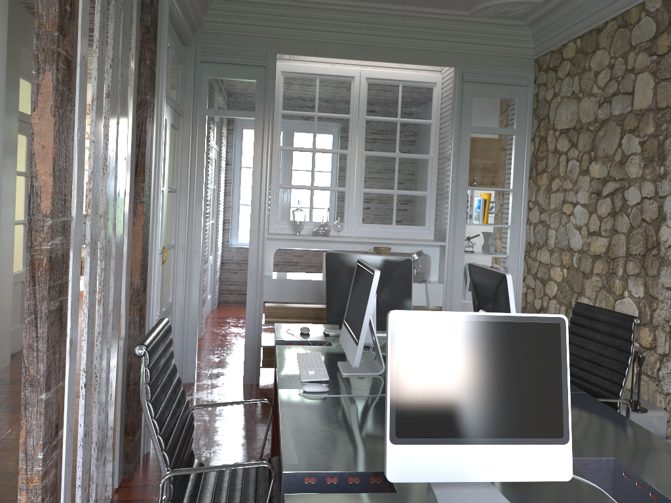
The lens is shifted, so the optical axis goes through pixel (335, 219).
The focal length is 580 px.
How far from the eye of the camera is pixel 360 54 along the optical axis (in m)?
4.71

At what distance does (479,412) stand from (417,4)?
356cm

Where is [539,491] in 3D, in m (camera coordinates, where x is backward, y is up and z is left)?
(-1.56, -0.73, -0.55)

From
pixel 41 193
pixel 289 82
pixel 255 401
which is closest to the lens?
pixel 41 193

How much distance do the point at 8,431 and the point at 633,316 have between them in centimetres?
358

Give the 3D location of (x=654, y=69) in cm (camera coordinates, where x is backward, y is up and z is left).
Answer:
(-335, 86, -184)

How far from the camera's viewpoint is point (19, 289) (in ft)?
17.3

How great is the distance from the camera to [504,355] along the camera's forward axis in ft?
4.92

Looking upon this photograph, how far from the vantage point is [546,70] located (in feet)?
15.3

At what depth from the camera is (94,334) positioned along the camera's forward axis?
2.36m

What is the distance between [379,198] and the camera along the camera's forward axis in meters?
5.13

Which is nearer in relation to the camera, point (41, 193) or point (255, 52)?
point (41, 193)

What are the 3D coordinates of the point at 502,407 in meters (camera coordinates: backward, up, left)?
(-1.48, -0.48, -0.43)

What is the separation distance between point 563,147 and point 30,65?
4.64 meters

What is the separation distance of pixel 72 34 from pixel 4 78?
42cm

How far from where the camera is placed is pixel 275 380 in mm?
2978

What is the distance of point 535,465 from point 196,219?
3.57 meters

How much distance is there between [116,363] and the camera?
275 cm

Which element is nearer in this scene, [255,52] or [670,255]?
[670,255]

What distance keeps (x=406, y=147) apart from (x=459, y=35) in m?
1.02

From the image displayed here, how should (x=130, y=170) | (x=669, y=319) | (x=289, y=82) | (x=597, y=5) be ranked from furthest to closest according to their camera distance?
(x=289, y=82) > (x=597, y=5) > (x=669, y=319) > (x=130, y=170)

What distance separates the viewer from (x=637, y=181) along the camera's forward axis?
11.3 ft

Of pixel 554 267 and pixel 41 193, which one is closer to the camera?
pixel 41 193
